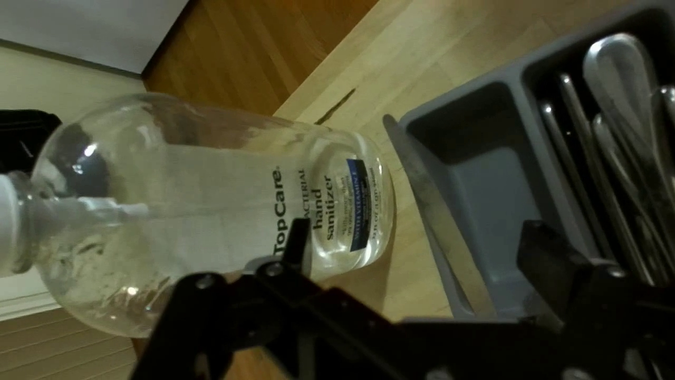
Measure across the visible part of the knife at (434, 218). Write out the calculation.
Actual size ≈ 1.4 cm
Opposite edges: (426, 223), (449, 211)
Size in the image = sqrt((449 - 426)^2 + (223 - 211)^2) = 26 px
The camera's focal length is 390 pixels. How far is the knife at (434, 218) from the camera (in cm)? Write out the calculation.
Depth = focal length * actual size / size in the image = 390 * 1.4 / 26 = 21.0 cm
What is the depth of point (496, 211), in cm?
23.5
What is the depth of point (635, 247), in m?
0.176
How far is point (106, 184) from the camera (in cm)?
13.2
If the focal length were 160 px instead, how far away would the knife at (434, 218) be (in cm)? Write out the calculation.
Depth = focal length * actual size / size in the image = 160 * 1.4 / 26 = 8.6 cm
